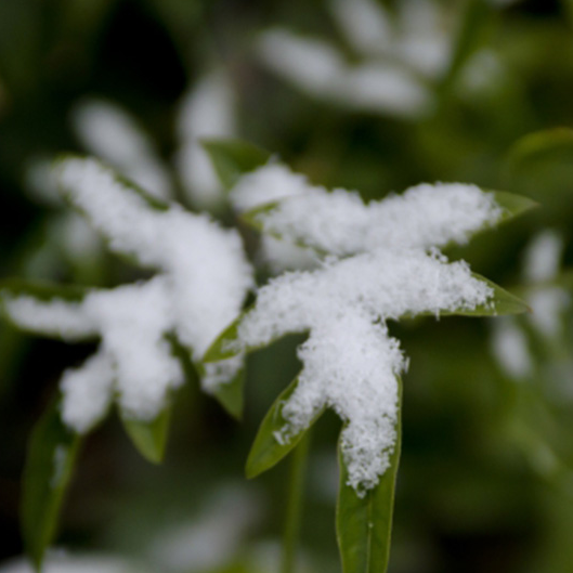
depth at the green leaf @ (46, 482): 0.180 m
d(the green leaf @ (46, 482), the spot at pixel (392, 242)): 0.069 m
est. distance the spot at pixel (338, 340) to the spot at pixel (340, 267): 0.014 m
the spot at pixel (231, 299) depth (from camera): 0.187 m
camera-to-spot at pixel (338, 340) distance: 0.161 m
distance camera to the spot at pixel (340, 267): 0.170 m
